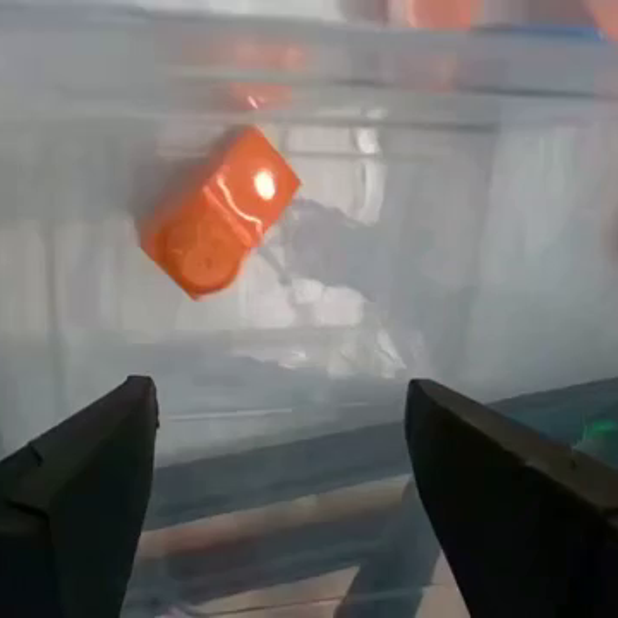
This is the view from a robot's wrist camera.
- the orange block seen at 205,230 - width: 3.1 centimeters
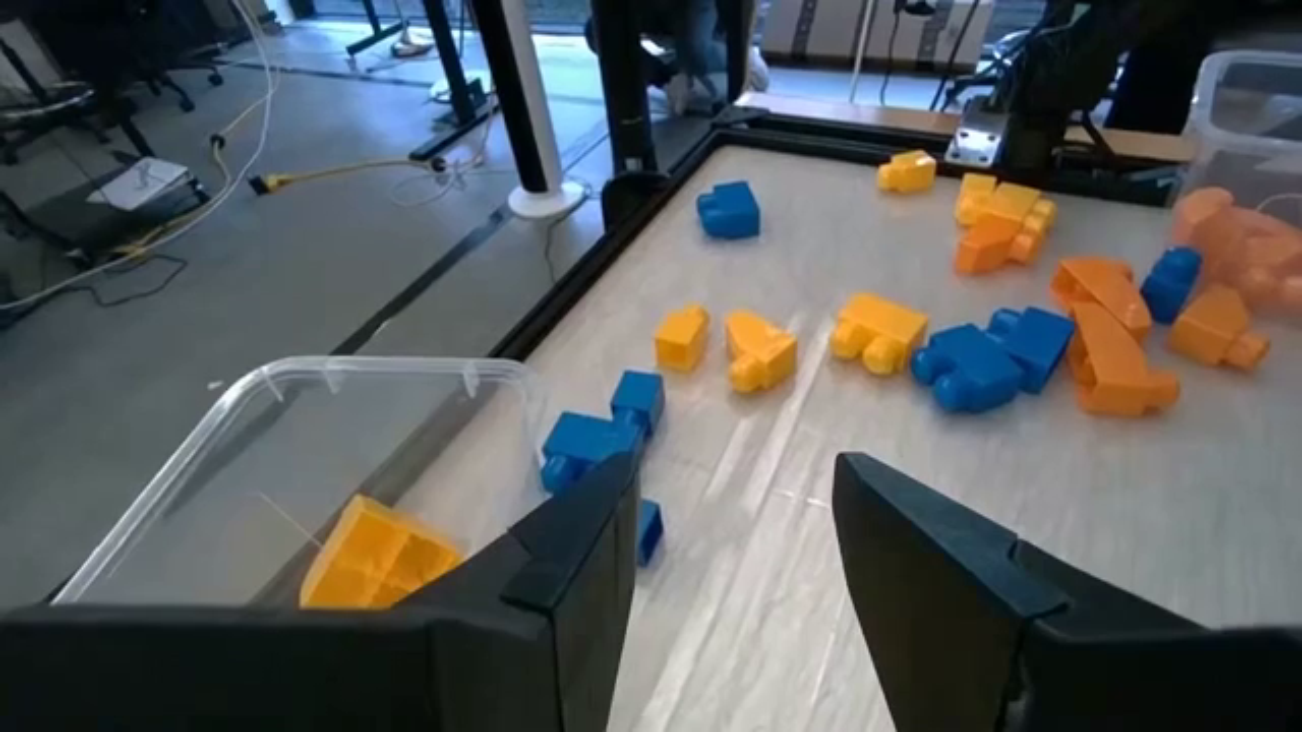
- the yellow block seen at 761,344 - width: 5.2 centimeters
